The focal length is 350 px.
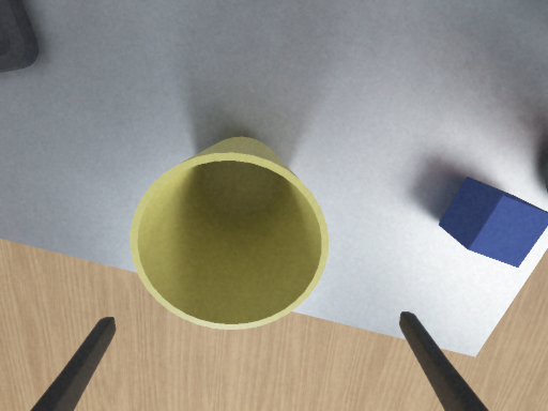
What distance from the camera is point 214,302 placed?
0.171 meters

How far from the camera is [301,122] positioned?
23.5 cm

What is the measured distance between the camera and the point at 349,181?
25.1 cm

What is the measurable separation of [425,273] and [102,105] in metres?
0.264

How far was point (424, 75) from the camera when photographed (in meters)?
0.228

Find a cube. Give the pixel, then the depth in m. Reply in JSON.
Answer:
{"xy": [493, 223], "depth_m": 0.222}

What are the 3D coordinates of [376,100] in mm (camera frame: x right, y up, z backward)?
(67, 69, -232)

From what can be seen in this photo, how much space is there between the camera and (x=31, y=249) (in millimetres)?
259

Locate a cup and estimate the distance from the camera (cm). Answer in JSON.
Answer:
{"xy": [229, 238], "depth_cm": 22.3}

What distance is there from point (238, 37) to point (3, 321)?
0.280 metres

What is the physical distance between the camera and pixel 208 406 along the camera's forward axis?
32.2 centimetres

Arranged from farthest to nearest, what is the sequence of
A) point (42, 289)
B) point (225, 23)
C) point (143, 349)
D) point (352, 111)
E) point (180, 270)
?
point (143, 349)
point (42, 289)
point (352, 111)
point (225, 23)
point (180, 270)

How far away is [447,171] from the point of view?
252mm

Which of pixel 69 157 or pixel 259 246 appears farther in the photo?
pixel 69 157

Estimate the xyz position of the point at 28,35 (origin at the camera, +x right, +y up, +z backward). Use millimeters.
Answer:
(-141, 97, -203)

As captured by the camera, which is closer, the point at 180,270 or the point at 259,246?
the point at 180,270

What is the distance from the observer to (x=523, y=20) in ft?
0.718

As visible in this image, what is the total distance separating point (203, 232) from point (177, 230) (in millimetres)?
27

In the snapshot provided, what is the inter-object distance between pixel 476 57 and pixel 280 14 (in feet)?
0.417
